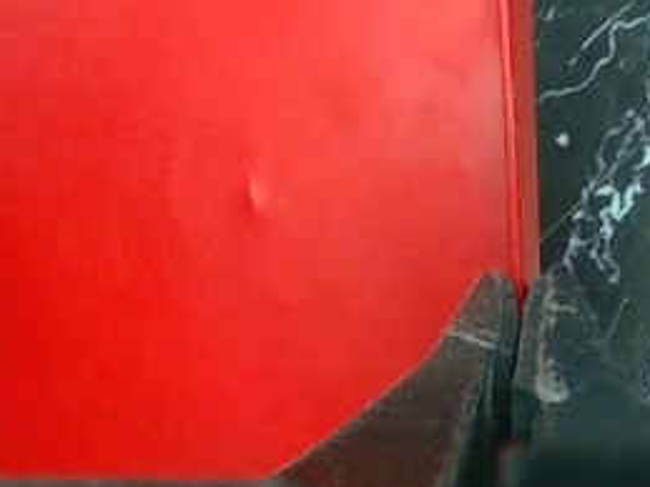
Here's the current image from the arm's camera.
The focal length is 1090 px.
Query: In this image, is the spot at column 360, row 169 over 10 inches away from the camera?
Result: No
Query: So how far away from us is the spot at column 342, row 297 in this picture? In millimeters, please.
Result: 179 millimeters
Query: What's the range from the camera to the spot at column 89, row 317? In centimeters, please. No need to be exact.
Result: 21 centimeters
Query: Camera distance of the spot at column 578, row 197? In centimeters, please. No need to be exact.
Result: 44 centimeters
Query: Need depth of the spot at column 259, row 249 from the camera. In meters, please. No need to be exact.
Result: 0.19 meters
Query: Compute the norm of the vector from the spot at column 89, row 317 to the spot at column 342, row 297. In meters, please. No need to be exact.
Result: 0.06 meters
